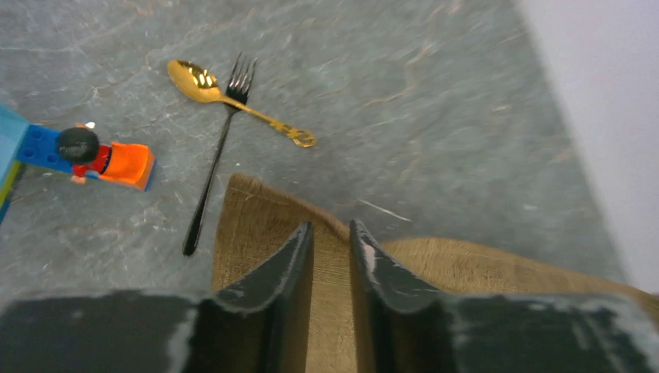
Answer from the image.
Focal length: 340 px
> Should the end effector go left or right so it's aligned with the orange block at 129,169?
Left.
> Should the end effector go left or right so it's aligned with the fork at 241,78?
Left.
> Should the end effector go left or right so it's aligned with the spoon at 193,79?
Left.
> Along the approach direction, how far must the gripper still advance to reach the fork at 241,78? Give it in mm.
Roughly 244 millimetres.
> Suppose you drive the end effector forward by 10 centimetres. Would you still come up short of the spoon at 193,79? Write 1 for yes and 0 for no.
1
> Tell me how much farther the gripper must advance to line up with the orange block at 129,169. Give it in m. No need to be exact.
Roughly 0.11 metres.
